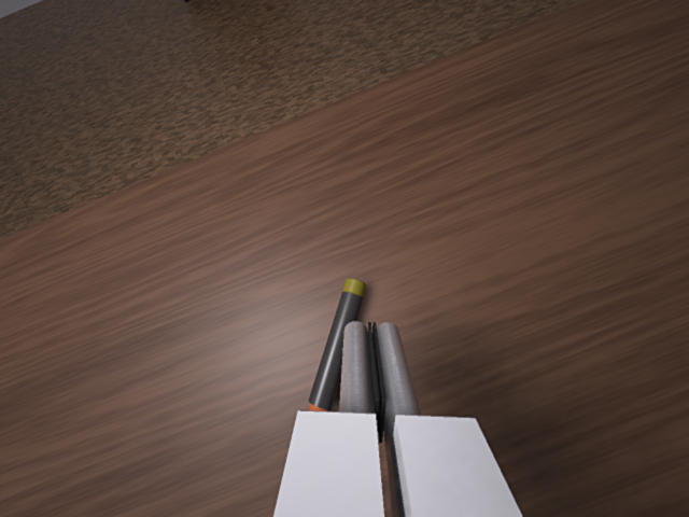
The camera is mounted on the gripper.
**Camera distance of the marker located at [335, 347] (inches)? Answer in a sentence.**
The marker located at [335, 347] appears at a camera distance of 7.4 inches.

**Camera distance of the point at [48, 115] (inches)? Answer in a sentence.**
The point at [48, 115] appears at a camera distance of 68.7 inches.

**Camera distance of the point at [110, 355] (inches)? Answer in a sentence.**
The point at [110, 355] appears at a camera distance of 9.3 inches.

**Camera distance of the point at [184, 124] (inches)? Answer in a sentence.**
The point at [184, 124] appears at a camera distance of 57.9 inches.

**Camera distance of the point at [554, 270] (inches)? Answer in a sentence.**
The point at [554, 270] appears at a camera distance of 7.9 inches.

